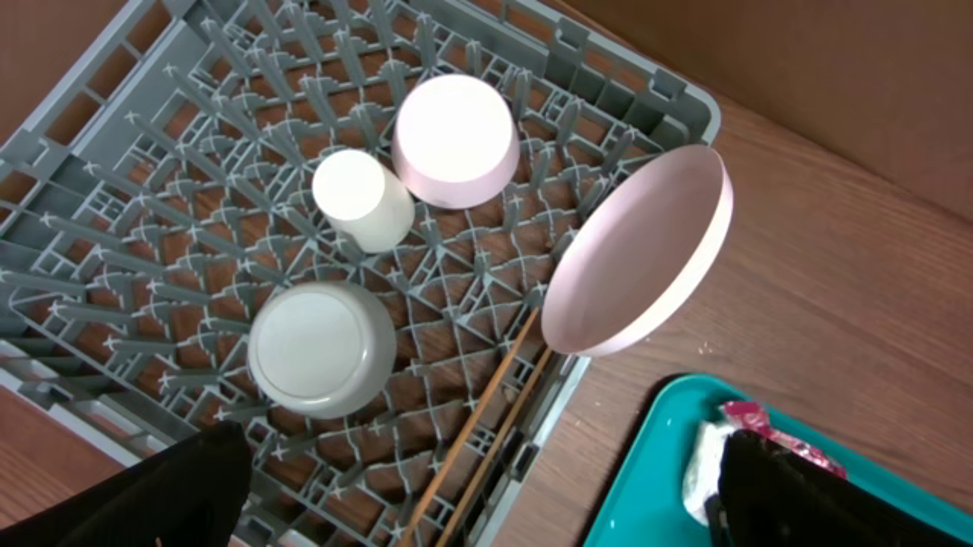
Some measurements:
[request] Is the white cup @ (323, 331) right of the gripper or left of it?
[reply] left
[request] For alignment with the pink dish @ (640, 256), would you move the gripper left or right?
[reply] right
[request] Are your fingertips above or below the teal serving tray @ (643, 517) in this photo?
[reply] above
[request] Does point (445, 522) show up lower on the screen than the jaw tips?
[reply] yes
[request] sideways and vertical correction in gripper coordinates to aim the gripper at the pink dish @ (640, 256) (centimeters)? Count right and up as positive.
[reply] [+12.0, -8.6]
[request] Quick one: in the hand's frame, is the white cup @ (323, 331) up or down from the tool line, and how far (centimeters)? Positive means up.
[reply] -13.4
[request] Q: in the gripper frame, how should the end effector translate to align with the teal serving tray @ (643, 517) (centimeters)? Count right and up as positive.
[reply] [+14.3, -32.6]
